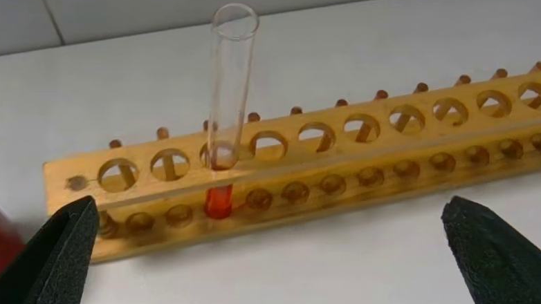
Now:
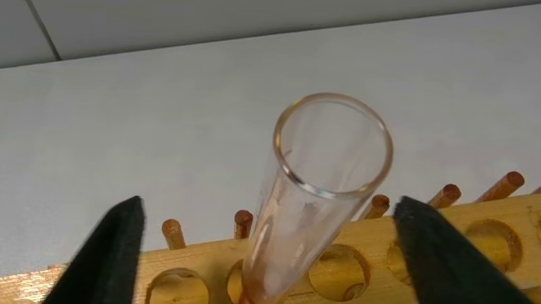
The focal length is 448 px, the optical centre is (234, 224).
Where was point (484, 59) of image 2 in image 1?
[381, 32]
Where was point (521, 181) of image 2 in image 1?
[385, 95]
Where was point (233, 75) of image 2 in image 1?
[197, 51]
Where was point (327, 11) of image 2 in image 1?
[264, 2]
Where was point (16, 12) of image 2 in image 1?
[33, 8]
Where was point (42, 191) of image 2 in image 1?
[60, 138]
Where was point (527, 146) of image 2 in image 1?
[411, 90]
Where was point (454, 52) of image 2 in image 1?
[359, 28]
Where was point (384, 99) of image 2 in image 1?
[309, 63]
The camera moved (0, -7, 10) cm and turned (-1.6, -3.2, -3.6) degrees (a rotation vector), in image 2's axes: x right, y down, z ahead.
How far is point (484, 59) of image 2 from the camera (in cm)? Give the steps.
Match in image 1: (381, 32)
Lens distortion: small
Corrected for the turn = (381, 32) rotated by (1.6, 3.2, 3.6) degrees = (424, 24)
Shift in x = 424 - 484 = -60 px
Pixels from centre = 424 - 234 = 190 px
Depth = (focal length * move right - pixels from centre * move ahead) / shift = (448 * 0 - 190 * 10) / (-60) = (0 - 1900) / (-60) = -1900 / (-60) = 31.7 cm
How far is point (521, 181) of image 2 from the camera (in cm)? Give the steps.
Match in image 1: (385, 95)
Lens distortion: small
Corrected for the turn = (385, 95) rotated by (1.6, 3.2, 3.6) degrees = (423, 89)
Shift in x = 423 - 521 = -98 px
Pixels from centre = 423 - 234 = 189 px
Depth = (focal length * move right - pixels from centre * move ahead) / shift = (448 * 0 - 189 * 10) / (-98) = (0 - 1890) / (-98) = -1890 / (-98) = 19.3 cm
